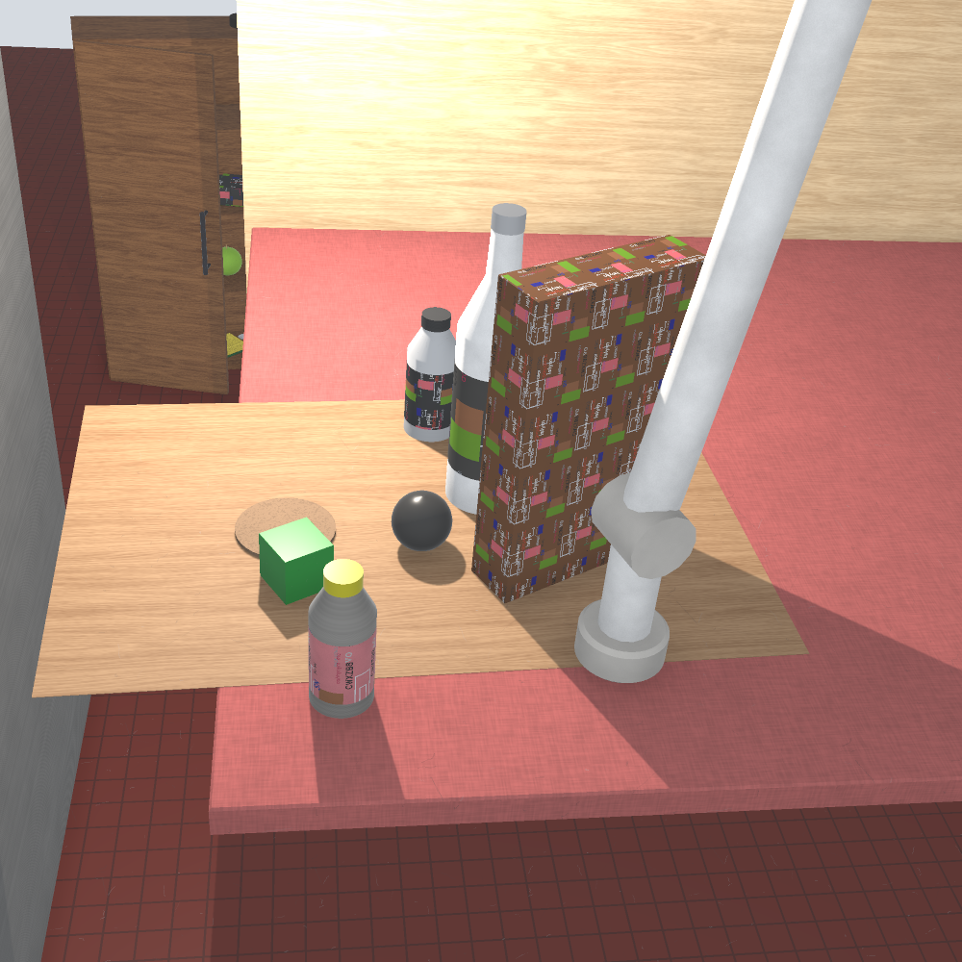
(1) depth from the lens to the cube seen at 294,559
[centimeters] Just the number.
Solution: 107.1
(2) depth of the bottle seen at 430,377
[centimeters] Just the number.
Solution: 127.9
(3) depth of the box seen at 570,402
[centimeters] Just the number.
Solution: 102.7
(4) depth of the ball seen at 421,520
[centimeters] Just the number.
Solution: 113.3
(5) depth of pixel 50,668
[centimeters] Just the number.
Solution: 101.0
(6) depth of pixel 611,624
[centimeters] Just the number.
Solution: 103.1
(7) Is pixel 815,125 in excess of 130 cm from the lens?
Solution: No.
